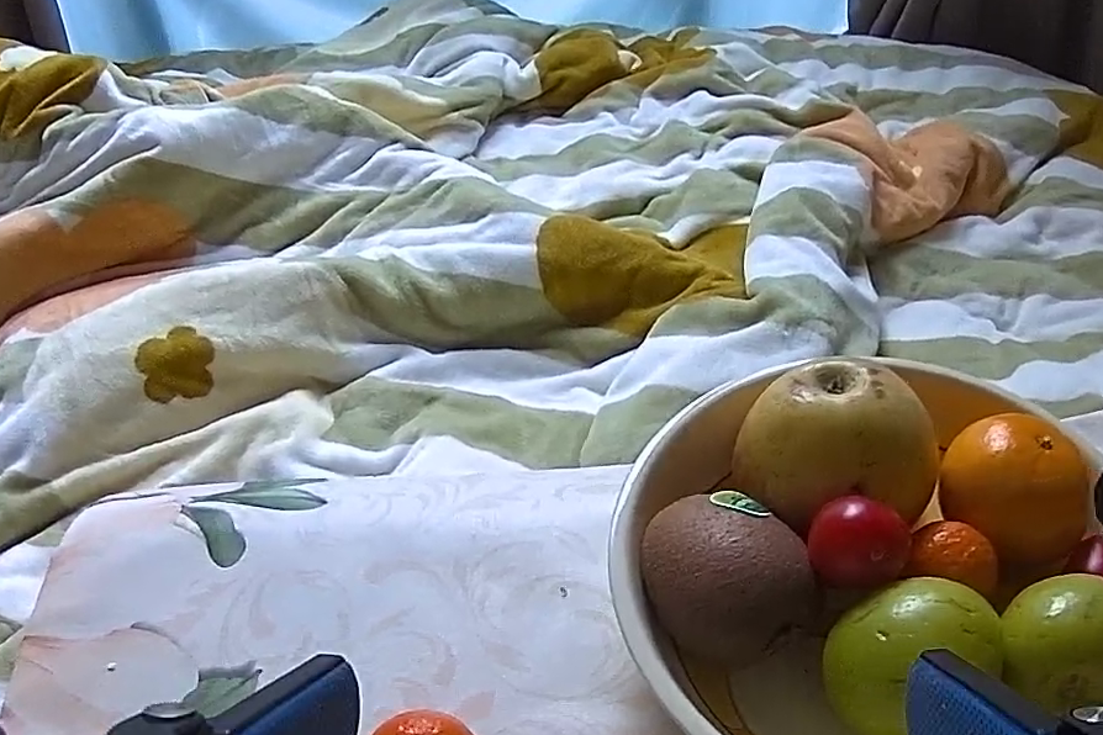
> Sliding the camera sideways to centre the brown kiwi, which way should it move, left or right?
right
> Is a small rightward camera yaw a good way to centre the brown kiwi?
yes
